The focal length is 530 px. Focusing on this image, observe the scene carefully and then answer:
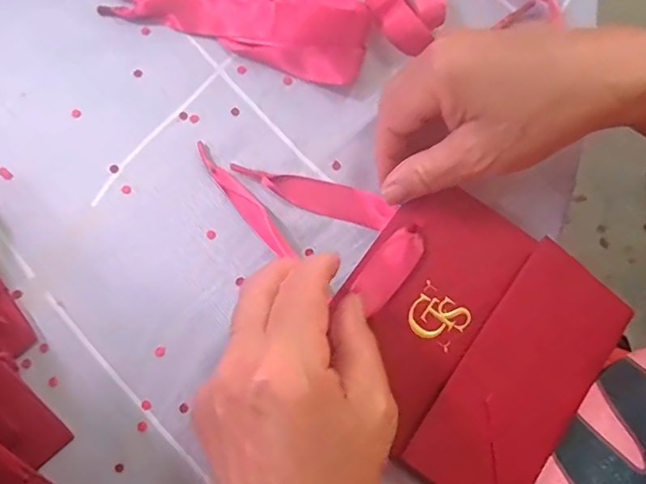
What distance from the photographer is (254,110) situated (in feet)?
1.064

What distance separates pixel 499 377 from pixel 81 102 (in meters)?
0.293

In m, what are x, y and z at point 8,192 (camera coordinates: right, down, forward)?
(-0.187, -0.029, 0.313)

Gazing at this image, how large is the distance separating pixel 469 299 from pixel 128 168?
211 mm

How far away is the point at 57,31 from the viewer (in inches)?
13.34

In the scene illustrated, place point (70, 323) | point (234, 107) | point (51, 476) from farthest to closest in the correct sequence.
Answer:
point (234, 107) → point (70, 323) → point (51, 476)

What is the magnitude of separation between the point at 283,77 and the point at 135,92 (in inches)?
3.62

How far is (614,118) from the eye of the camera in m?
0.231

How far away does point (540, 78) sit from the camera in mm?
230

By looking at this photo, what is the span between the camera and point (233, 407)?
0.622ft

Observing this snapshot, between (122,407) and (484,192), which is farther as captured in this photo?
(484,192)

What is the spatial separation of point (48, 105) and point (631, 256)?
4.140 ft

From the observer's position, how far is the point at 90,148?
12.58 inches

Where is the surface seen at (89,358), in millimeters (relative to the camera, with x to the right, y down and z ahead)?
(-129, 65, 288)

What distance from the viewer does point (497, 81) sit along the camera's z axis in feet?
0.773

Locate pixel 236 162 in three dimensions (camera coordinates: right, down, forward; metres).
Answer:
(-0.051, -0.047, 0.313)

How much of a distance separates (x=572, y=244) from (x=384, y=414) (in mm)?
1151

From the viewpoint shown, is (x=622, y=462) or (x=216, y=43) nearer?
(x=622, y=462)

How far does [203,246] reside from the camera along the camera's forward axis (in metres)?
0.303

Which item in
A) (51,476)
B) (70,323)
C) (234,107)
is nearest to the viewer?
(51,476)

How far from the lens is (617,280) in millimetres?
1217

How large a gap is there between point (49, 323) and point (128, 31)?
0.187m
